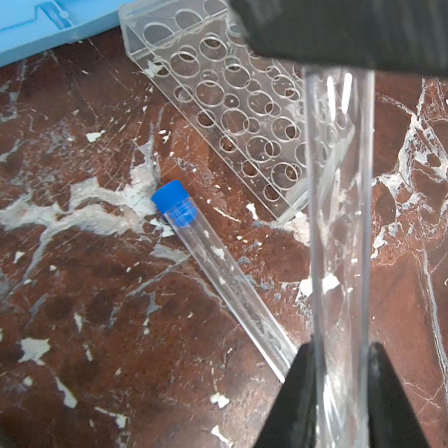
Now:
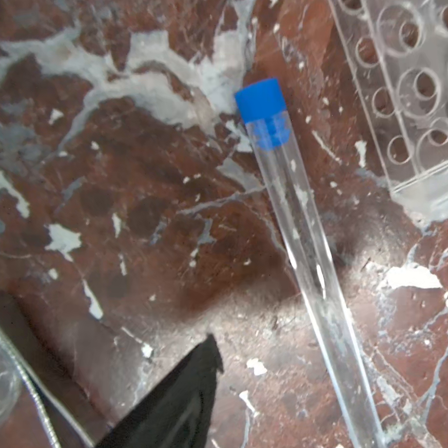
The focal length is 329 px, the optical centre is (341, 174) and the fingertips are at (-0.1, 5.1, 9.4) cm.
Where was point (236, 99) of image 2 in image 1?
[154, 201]
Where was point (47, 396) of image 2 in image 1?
out of view
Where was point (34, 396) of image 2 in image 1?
out of view
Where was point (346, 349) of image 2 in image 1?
[288, 356]
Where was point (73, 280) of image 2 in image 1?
[46, 380]
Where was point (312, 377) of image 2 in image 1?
[268, 391]
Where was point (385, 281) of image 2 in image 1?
[300, 293]
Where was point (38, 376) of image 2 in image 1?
out of view
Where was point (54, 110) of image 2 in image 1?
[17, 252]
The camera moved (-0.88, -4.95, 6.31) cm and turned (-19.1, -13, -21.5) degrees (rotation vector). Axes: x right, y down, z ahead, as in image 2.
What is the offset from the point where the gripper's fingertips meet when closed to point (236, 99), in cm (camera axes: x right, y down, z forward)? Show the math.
In image 1: (154, 201)
Lens distortion: small, but non-square pixels can throw off triangulation
Estimated depth ≈ 11.1 cm
Right of the camera = (x - centre x) * depth / focal length = (236 - 341) * 11.1 / 329 = -3.5 cm
Down from the camera = (y - centre y) * depth / focal length = (99 - 174) * 11.1 / 329 = -2.5 cm
From the fingertips = (right, down, depth) - fingertips = (-3.5, -2.5, 11.1) - (-0.1, 5.1, 9.4) = (-3.4, -7.6, 1.7) cm
Between the fingers? no
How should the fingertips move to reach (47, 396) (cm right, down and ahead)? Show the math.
In image 1: out of view, so can't triangulate
Estimated depth ≈ 10.7 cm
Right of the camera ≈ -9.6 cm
Down from the camera ≈ 6.8 cm
From the fingertips = (right, down, depth) - fingertips = (-9.6, 6.8, 10.7) - (-0.1, 5.1, 9.4) = (-9.5, 1.7, 1.3) cm
Between the fingers? no
